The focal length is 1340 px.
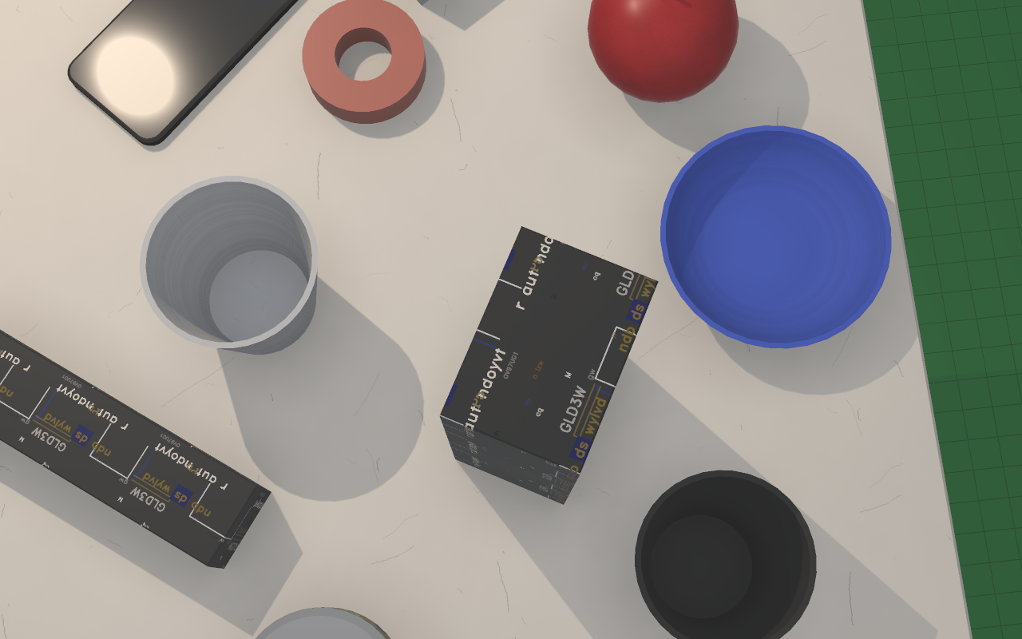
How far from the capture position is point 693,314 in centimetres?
73.8

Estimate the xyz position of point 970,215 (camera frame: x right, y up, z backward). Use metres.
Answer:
(0.558, 0.127, -1.626)

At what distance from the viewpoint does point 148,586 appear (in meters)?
0.707

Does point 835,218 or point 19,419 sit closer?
point 19,419

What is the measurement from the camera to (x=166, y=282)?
0.678 m

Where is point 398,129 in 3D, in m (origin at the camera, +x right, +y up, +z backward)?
(-0.064, 0.108, -0.760)

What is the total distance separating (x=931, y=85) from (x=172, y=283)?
4.028 feet

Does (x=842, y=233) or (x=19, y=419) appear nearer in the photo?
(x=19, y=419)

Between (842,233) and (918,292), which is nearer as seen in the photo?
(842,233)

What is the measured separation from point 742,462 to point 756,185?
0.154 metres

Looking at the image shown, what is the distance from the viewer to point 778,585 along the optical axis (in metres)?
0.662

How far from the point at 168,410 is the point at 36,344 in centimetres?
8.3

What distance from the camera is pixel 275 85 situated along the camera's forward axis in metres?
0.766

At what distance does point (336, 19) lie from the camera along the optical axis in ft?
2.474

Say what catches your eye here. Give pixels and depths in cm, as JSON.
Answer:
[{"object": "bowl", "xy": [775, 236], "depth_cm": 74.3}]

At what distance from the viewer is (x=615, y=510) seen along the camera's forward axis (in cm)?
71.6

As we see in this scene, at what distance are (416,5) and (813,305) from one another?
284 mm

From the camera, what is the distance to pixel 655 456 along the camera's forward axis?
2.368 feet
